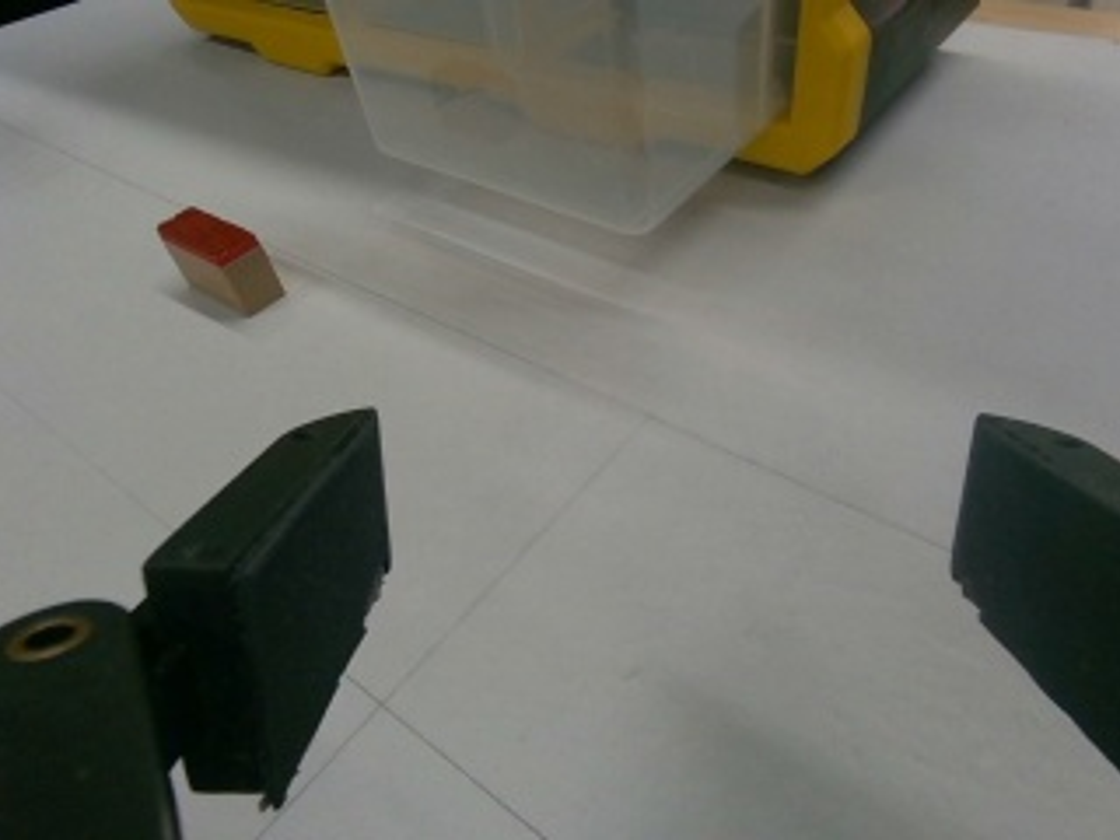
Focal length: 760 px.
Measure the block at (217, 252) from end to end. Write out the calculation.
Actual span ≈ 4.0 cm
Opposite edges: (189, 210), (255, 309)
Span in the image = sqrt((255 - 189)^2 + (309 - 210)^2) = 119 px
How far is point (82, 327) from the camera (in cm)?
24.8
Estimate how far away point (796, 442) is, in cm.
18.7
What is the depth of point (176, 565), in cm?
6.3
